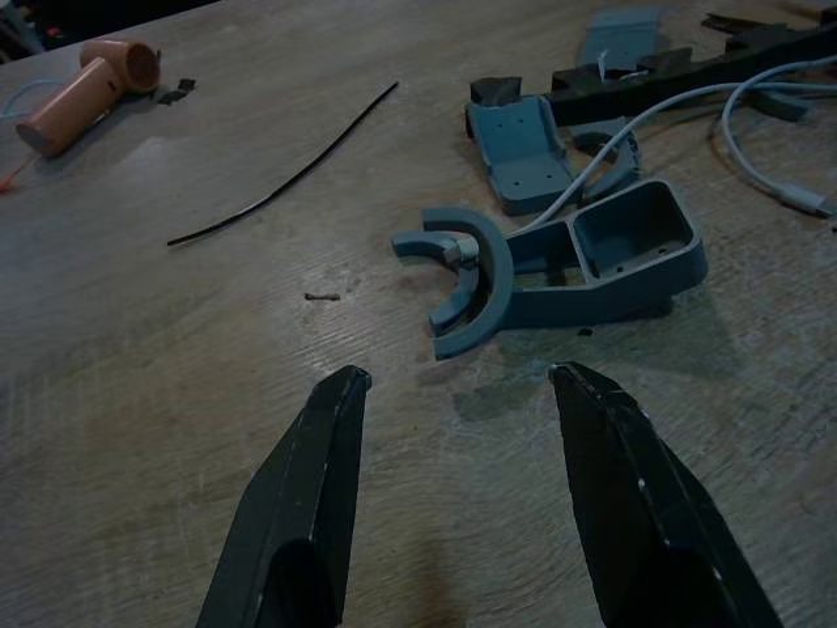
[request] Give your best guess for how wide the grey bracket at (x=515, y=134) is. [meters] No need to be exact.
[reply] 0.04
